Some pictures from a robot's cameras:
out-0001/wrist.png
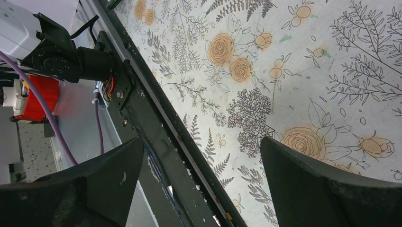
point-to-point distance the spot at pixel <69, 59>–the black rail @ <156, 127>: 0.19 metres
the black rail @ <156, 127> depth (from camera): 0.34 metres
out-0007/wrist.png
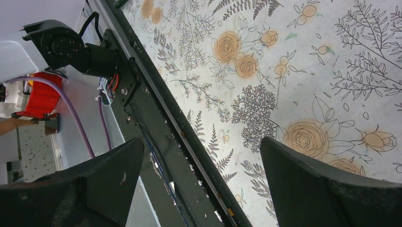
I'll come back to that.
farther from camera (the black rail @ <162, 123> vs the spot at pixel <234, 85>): the black rail @ <162, 123>
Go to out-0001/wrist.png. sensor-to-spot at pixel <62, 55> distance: 0.34 metres
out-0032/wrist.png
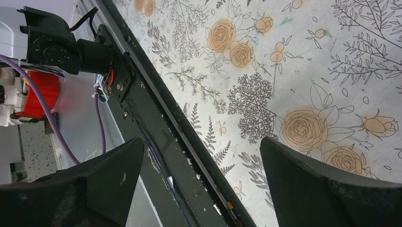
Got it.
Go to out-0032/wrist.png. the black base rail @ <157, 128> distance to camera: 0.34 metres
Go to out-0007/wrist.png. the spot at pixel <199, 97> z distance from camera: 0.29 metres
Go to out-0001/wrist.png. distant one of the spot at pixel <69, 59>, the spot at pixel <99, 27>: the spot at pixel <99, 27>
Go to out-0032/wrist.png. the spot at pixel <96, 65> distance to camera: 0.40 metres
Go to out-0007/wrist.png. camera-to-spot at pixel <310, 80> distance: 0.20 metres
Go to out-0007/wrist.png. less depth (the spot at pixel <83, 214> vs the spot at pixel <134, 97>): the spot at pixel <83, 214>
